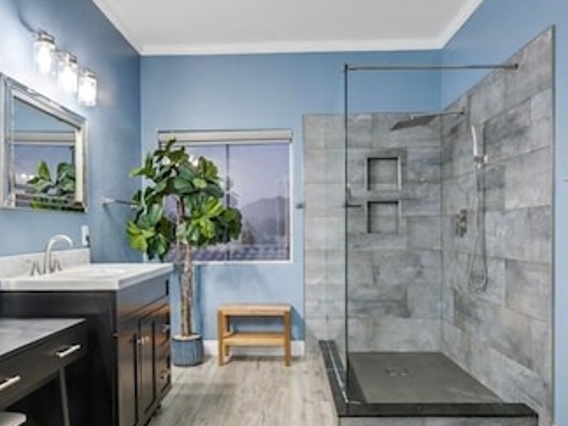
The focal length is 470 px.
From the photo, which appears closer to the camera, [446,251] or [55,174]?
[55,174]

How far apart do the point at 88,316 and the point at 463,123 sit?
296 centimetres

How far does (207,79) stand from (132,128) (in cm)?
81

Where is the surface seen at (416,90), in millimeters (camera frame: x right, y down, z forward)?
(1174, -1090, 4226)

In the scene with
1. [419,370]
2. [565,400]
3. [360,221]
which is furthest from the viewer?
[360,221]

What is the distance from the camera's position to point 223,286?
4.23 m

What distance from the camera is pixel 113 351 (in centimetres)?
210

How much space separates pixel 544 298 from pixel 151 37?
352 cm

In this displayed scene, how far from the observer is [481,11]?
333cm

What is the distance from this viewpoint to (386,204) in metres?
4.15

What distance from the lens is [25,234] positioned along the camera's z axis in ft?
7.68

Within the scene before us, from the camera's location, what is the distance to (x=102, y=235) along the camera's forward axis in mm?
3328

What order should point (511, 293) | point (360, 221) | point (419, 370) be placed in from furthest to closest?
point (360, 221)
point (419, 370)
point (511, 293)

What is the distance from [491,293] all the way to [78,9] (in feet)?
10.6

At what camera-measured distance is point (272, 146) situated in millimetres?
4324

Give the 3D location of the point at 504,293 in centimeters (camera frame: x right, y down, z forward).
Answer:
(134, 50, 289)

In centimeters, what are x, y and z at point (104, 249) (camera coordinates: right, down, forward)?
(-129, 27, 333)

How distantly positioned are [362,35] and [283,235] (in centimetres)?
188

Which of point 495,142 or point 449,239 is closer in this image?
point 495,142

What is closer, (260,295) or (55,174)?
(55,174)

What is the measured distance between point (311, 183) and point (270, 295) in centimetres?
108

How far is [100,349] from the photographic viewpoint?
2090 millimetres

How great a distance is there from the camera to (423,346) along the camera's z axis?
4042 mm
